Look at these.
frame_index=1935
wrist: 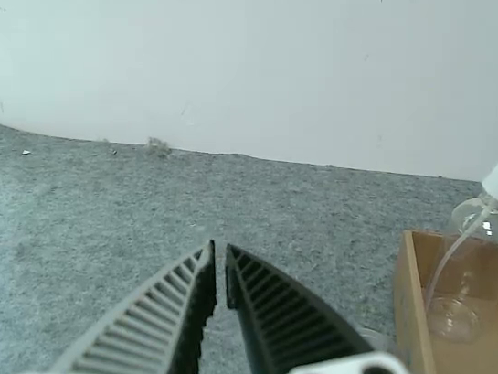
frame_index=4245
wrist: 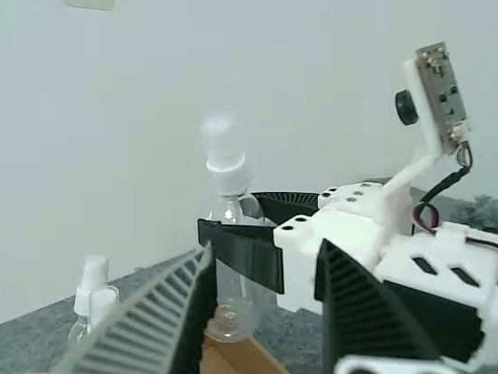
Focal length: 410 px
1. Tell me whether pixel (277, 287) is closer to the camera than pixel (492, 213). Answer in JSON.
{"answer": true}
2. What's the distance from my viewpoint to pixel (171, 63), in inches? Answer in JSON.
{"answer_in": 21.1}
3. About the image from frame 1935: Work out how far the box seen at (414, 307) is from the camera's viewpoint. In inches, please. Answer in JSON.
{"answer_in": 9.4}
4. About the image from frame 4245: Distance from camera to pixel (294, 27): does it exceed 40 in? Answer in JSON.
{"answer": false}
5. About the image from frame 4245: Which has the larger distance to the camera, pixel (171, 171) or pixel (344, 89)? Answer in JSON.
{"answer": "pixel (344, 89)"}
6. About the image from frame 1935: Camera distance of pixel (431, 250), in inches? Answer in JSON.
{"answer_in": 11.5}
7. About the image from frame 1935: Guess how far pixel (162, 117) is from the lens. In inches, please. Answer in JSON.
{"answer_in": 19.4}
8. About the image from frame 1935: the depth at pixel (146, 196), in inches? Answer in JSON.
{"answer_in": 16.5}
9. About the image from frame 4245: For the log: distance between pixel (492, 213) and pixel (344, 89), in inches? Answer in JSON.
{"answer_in": 12.6}
